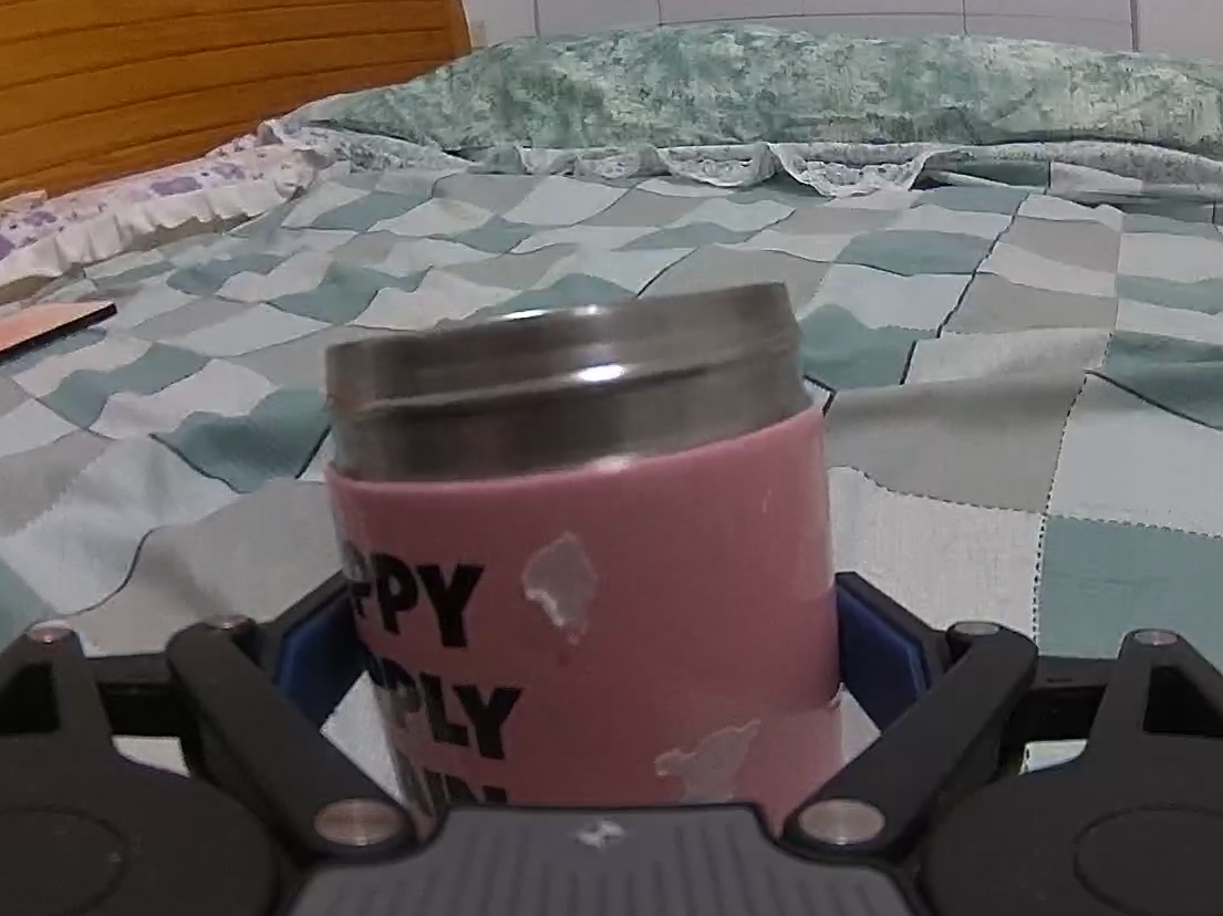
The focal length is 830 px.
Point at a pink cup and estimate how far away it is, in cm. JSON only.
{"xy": [587, 508], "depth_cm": 9.0}
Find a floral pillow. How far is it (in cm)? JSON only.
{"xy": [242, 178], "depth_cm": 106.1}
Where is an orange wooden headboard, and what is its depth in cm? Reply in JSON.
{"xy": [58, 59], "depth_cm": 112.4}
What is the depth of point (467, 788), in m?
0.10
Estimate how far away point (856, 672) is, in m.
0.11
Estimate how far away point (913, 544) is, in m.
0.25
